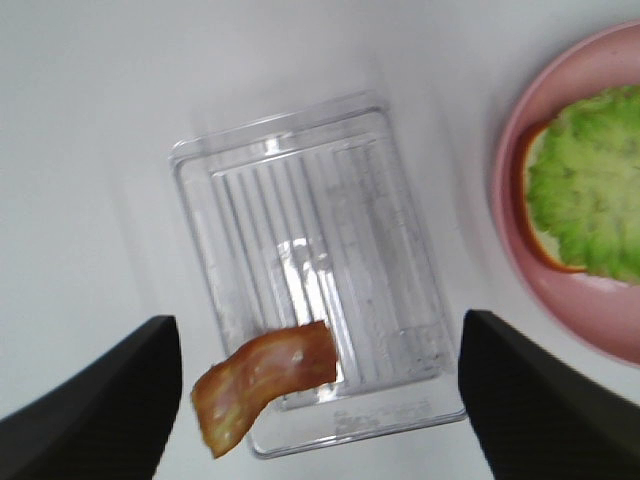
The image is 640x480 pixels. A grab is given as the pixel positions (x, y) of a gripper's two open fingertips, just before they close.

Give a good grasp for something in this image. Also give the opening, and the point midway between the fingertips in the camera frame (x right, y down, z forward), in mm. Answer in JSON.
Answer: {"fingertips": [[226, 346], [238, 449]], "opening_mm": 59, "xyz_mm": [-49, 103, 284]}

